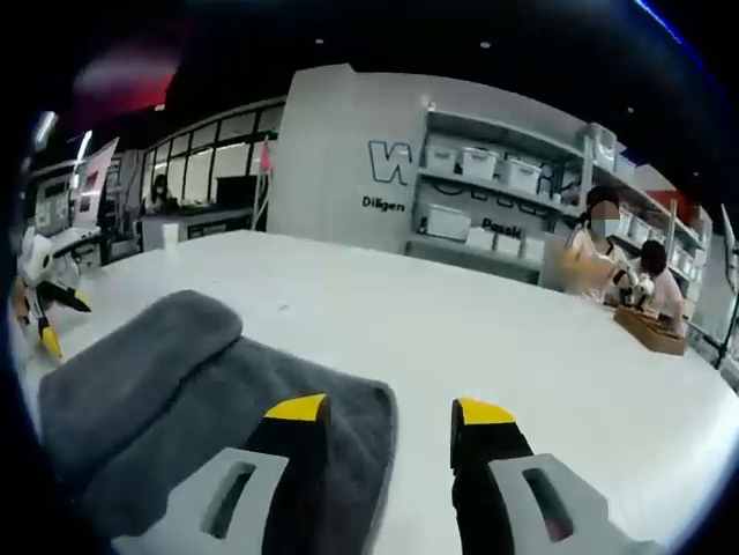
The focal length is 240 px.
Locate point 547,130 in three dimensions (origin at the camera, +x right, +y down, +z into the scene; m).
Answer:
(1.846, -1.785, 1.848)

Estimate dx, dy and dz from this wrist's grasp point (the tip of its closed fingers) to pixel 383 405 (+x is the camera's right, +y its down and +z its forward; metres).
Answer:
(-0.011, 0.057, 0.089)

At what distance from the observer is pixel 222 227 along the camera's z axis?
2195mm

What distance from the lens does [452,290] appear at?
61.4 cm

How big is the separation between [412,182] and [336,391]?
6.031 feet

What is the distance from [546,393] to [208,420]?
39.1 cm

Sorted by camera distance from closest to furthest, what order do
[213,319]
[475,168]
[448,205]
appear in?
[213,319] → [475,168] → [448,205]

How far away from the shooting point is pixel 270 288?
1.505 ft

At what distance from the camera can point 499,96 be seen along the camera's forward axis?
1863mm

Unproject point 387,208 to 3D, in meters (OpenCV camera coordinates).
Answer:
(0.039, -0.856, 2.524)

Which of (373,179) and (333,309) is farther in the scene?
(373,179)

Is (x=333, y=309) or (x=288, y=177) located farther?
(x=288, y=177)

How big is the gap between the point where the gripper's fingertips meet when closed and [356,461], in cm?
8.8

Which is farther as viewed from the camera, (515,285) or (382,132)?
(382,132)

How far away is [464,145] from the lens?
2.110 meters

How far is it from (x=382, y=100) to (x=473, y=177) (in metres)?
1.471

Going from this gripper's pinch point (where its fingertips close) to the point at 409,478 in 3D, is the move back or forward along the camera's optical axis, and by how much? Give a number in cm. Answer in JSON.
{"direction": "forward", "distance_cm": 2.2}

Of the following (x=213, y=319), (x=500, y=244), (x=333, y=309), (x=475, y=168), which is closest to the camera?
(x=213, y=319)

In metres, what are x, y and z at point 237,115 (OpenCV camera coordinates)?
(-2.552, -3.026, 2.874)

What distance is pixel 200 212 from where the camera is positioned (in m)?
1.878

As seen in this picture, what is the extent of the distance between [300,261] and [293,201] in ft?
7.506

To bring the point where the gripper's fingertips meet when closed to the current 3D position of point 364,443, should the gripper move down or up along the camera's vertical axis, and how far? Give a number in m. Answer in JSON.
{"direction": "down", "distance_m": 0.072}

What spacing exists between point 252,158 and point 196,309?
13.223ft

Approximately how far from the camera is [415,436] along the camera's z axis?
0.194m

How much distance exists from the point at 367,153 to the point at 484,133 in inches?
48.92

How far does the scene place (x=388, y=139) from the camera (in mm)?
2279

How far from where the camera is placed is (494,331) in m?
0.424
